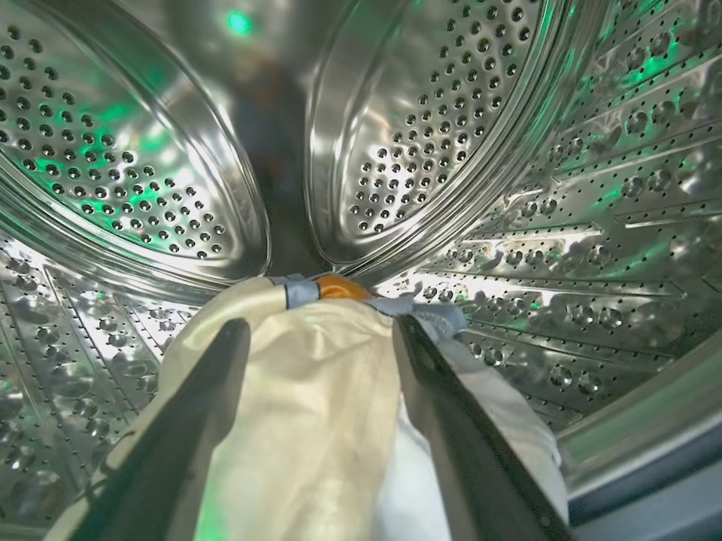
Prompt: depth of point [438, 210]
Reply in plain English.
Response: The camera is 372 mm from point [438, 210].

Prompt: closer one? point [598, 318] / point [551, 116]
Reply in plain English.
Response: Closer: point [598, 318]

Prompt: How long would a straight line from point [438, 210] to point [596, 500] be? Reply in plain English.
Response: Roughly 281 mm in a straight line.

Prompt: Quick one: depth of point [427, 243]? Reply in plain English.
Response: 376 mm or so.

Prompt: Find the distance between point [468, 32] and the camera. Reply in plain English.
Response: I'd estimate 283 mm.

